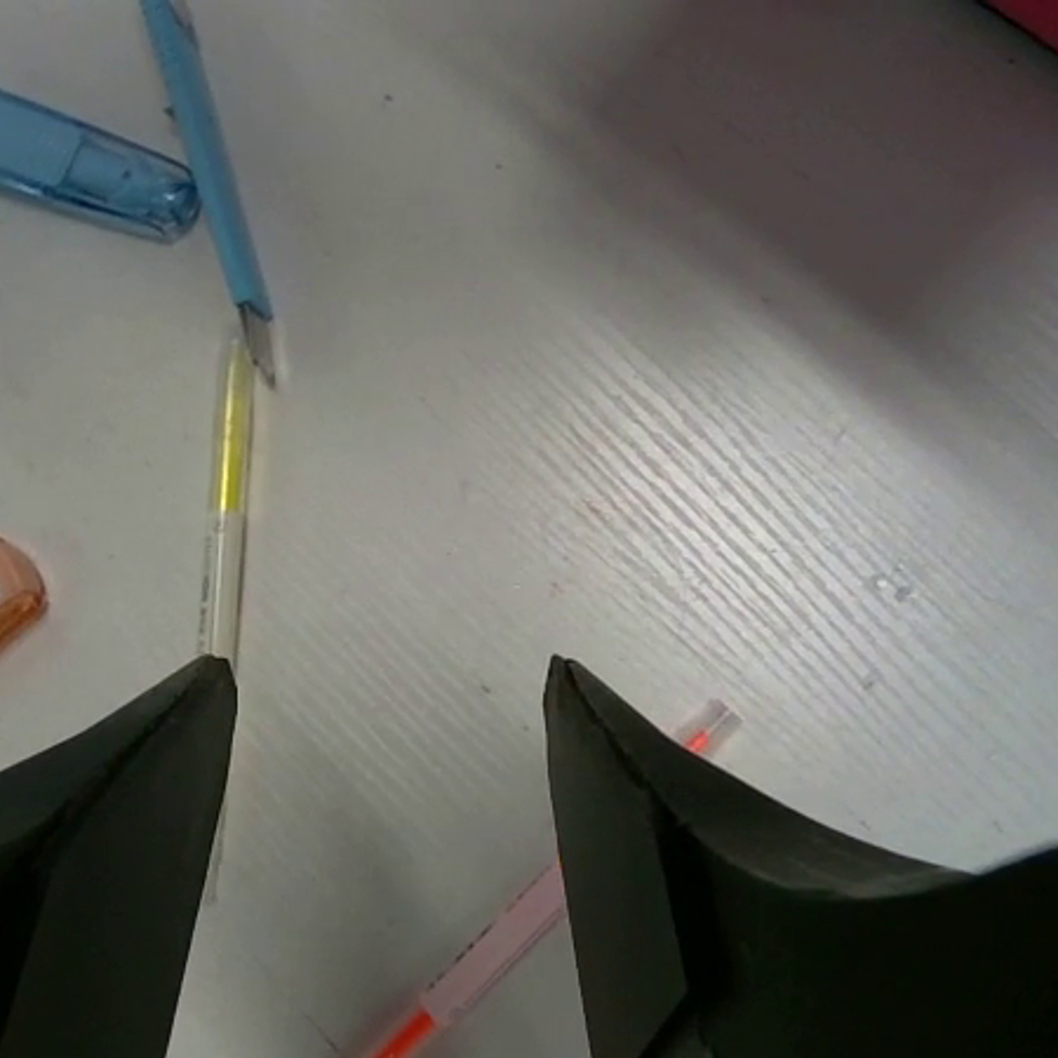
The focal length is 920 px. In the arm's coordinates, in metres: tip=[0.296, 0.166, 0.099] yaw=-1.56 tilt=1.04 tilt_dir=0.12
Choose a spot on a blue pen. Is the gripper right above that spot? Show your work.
Blue pen: pixel (172, 34)
Spot straight below the gripper: (465, 692)
Gap right in the picture ≈ -0.079 m
Gap up in the picture ≈ 0.181 m
Picture right, in the arm's axes = (cos(yaw), sin(yaw)) = (cos(-1.56), sin(-1.56)) = (0.011, -1.000)
Picture up, in the arm's axes = (-sin(yaw), cos(yaw)) = (1.000, 0.011)
Move = gap right * picture right + gap up * picture up = -0.079 * (0.011, -1.000) + 0.181 * (1.000, 0.011) = (0.180, 0.081) m
Target = tip + move = (0.296, 0.166) + (0.180, 0.081) = (0.476, 0.247) m
Length of the move = sqrt(0.180^2 + 0.081^2) = 0.197 m
Lined up (within 0.02 m)? 0.197 >= 0.02, so no
